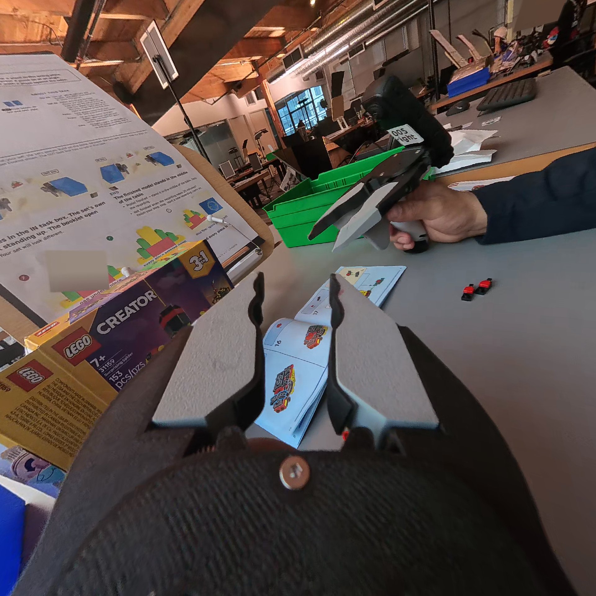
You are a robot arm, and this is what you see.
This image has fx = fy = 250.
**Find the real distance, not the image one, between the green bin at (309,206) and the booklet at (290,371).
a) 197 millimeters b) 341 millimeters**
b) 341 millimeters

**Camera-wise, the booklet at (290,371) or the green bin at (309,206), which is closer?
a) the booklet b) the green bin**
a) the booklet

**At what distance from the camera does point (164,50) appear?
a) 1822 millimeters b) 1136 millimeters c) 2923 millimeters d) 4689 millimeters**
a) 1822 millimeters

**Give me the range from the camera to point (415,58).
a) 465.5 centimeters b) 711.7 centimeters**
a) 465.5 centimeters

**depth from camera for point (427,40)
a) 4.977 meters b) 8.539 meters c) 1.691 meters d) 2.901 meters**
a) 4.977 meters

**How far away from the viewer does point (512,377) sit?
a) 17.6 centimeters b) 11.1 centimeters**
a) 17.6 centimeters

